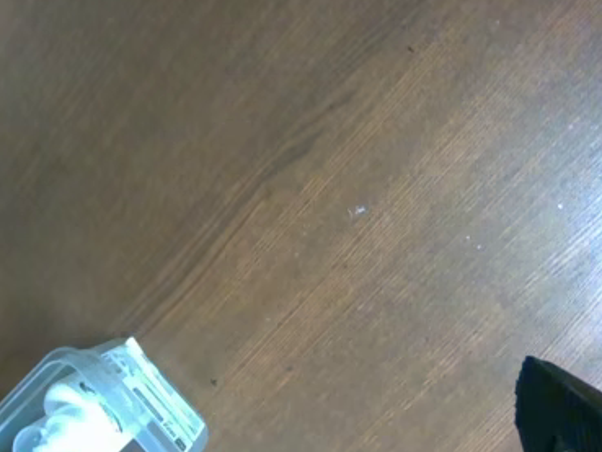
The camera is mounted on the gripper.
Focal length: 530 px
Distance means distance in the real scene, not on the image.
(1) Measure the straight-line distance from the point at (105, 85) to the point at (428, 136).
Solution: About 26.3 centimeters, straight-line.
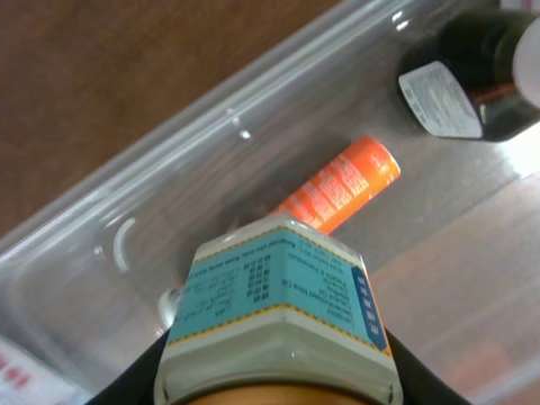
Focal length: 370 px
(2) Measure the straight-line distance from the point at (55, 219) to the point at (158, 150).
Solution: About 7.1 centimeters, straight-line.
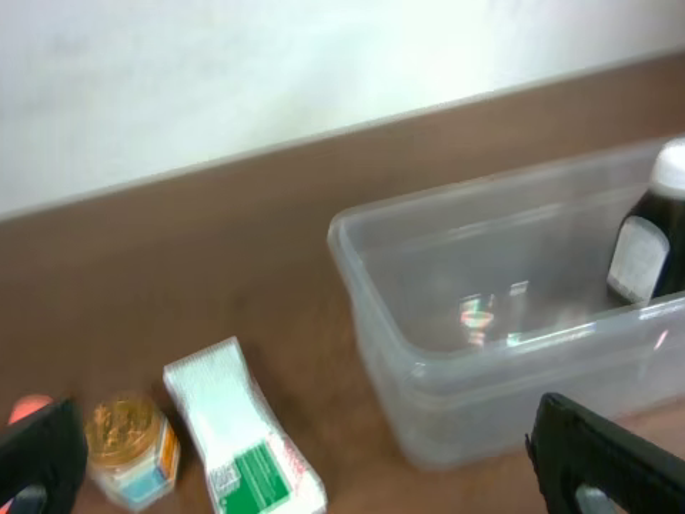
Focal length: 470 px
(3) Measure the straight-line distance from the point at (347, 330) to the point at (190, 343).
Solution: About 12.1 centimeters, straight-line.
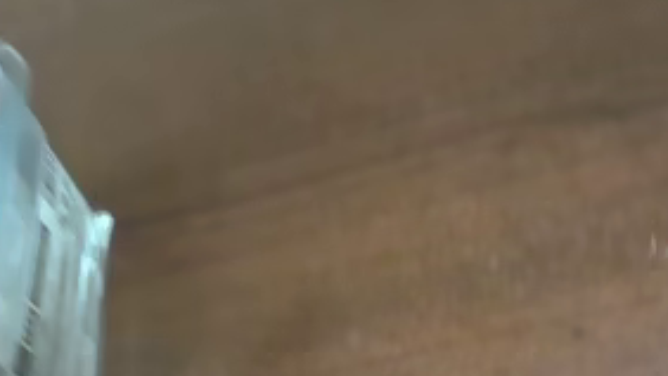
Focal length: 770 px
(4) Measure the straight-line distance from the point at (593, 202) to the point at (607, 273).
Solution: About 2.8 centimeters, straight-line.
